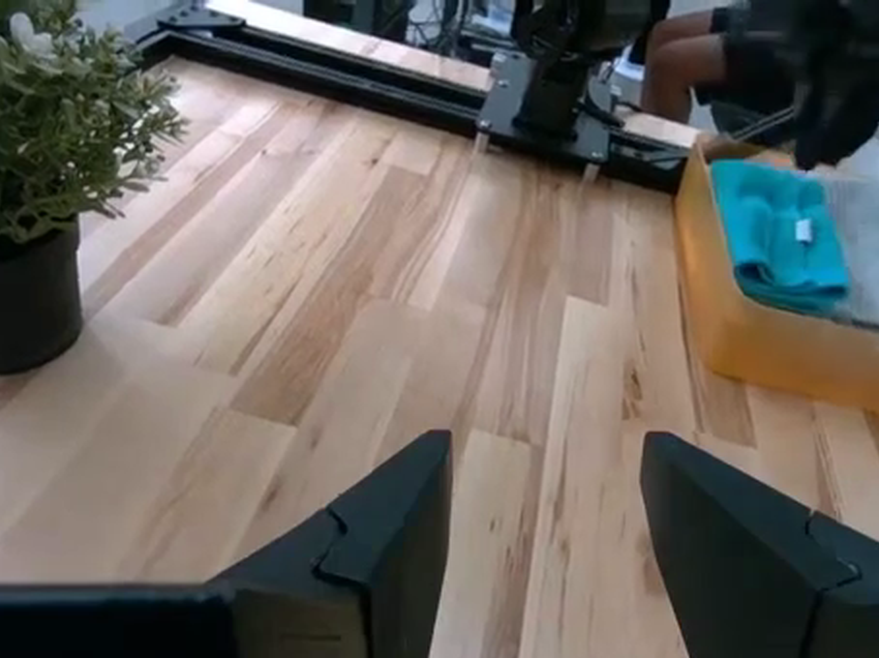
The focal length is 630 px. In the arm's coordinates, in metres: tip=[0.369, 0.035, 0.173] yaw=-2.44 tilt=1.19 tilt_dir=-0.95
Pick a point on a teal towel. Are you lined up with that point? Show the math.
Teal towel: pixel (777, 223)
Going straight down, the gripper lands: below the image
Offset right in the image ≈ 0.223 m
Offset up in the image ≈ 0.346 m
Image right, in the arm's axes = (cos(yaw), sin(yaw)) = (cos(-2.44), sin(-2.44)) = (-0.764, -0.645)
Image up, in the arm's axes = (-sin(yaw), cos(yaw)) = (0.645, -0.764)
Move = offset right · image right + offset up · image up = 0.223 · (-0.764, -0.645) + 0.346 · (0.645, -0.764) = (0.053, -0.408) m
Target = tip + move = (0.369, 0.035) + (0.053, -0.408) = (0.422, -0.373) m
Distance to move = √(0.053² + (-0.408)²) = 0.411 m
Lined up (within 0.02 m)? 0.411 ≥ 0.02, so no
